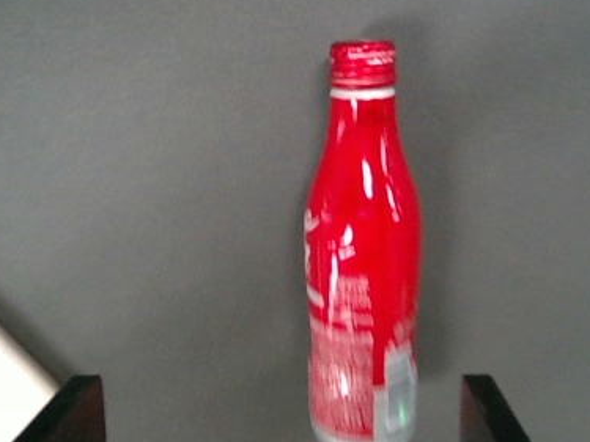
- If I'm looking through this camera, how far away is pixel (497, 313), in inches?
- ~12.0 inches
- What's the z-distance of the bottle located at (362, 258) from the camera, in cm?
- ~25.0 centimetres
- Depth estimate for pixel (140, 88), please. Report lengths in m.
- ~0.278 metres
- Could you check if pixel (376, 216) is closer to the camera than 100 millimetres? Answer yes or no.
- No
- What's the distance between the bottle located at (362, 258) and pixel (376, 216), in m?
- ~0.019 metres
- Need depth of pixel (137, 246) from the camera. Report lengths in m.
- ~0.303 metres
